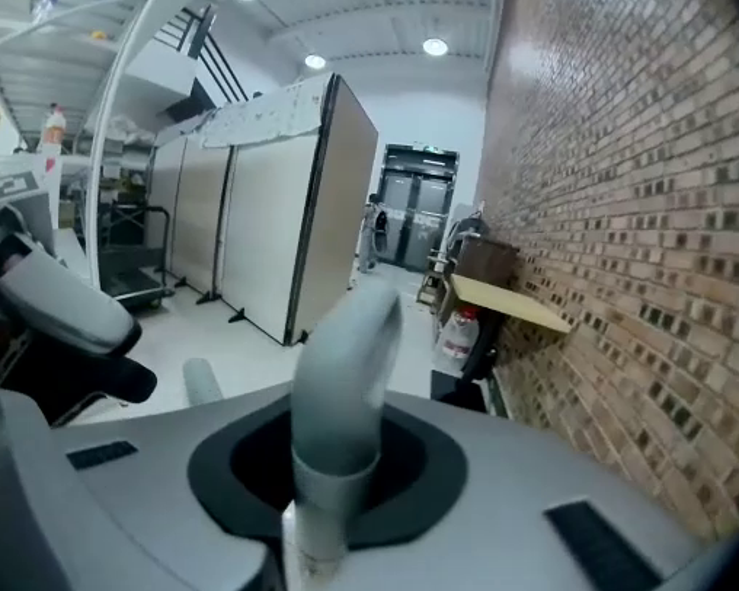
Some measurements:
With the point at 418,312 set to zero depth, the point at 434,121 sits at 1.73 metres.
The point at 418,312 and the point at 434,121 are 4.94 metres apart.
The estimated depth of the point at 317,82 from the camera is 0.93 metres.
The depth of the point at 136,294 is 1.00 metres.
